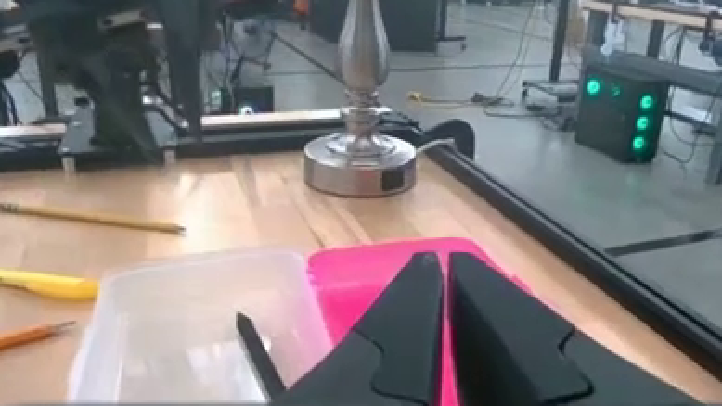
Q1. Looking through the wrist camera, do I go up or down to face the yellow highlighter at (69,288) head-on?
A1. Down.

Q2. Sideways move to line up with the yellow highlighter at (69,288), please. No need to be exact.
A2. 25 cm left.

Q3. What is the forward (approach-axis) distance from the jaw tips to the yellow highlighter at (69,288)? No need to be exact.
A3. 28 cm.

